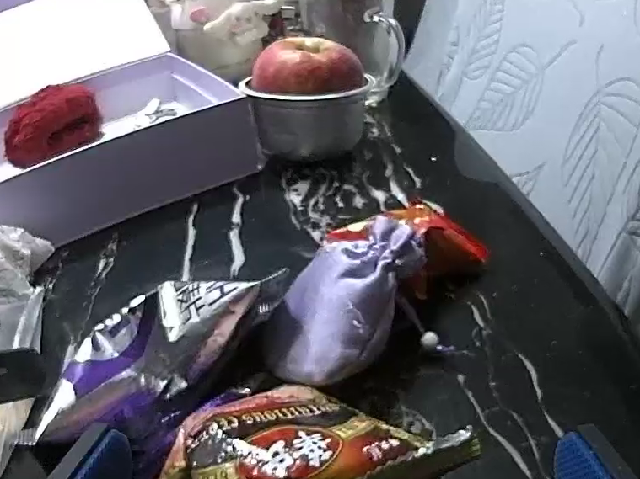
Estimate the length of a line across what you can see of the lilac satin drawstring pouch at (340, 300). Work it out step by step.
Real size ≈ 4.3 cm
Edges: (295, 278), (391, 326)
Apparent size = sqrt((391 - 295)^2 + (326 - 278)^2) = 107 px
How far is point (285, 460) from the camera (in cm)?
12.1
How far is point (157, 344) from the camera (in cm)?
18.1
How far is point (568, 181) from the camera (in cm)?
42.6
